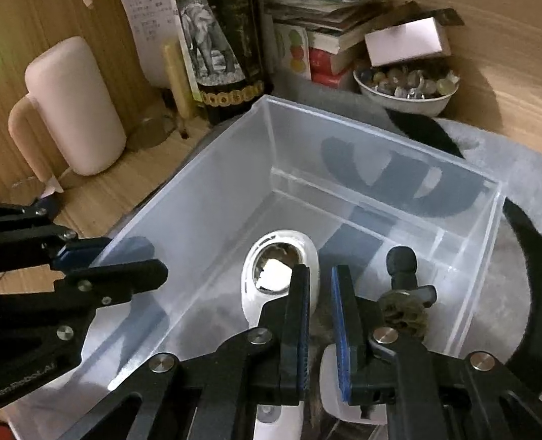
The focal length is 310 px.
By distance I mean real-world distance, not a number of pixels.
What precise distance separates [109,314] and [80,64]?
0.238 meters

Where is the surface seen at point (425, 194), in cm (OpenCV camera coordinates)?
(9.3, -1.5, 17.3)

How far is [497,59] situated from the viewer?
0.765 feet

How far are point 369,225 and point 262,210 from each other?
0.270 ft

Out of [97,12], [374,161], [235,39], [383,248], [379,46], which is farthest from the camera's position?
[97,12]

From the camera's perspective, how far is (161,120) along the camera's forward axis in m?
0.383

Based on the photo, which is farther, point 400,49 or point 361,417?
point 400,49

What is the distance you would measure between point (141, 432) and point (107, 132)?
338 mm

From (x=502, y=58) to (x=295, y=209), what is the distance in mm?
271

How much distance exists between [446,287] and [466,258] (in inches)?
0.91

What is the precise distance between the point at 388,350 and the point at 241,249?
0.534 feet

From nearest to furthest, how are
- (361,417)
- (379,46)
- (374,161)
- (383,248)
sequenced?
(361,417) → (374,161) → (383,248) → (379,46)

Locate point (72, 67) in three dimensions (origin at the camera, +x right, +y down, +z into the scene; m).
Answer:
(-0.205, -0.144, 0.240)

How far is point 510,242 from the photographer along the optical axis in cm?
18.4

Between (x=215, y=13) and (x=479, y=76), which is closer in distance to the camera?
(x=215, y=13)

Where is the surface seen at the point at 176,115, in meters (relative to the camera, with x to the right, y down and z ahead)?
(-0.127, -0.132, 0.380)

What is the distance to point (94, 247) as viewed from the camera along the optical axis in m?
0.144

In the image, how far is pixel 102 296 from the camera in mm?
127

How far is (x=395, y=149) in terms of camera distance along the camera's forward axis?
164mm

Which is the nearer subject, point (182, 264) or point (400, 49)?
point (182, 264)

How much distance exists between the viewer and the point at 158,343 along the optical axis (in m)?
0.189

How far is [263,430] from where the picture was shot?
0.432 feet

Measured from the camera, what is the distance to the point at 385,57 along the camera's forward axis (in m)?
0.253
